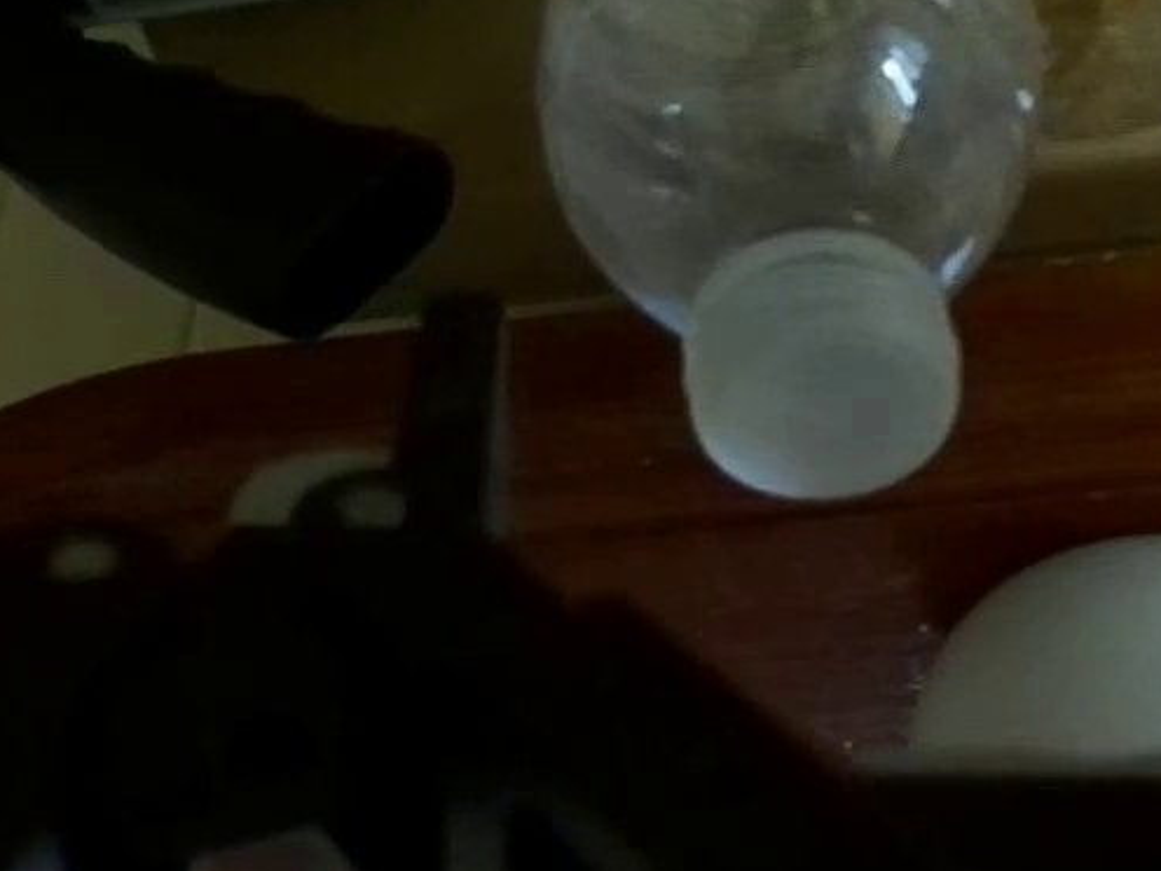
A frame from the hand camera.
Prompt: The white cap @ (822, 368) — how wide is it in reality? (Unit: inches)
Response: 1.1in

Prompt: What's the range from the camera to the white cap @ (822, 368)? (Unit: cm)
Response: 17.3cm

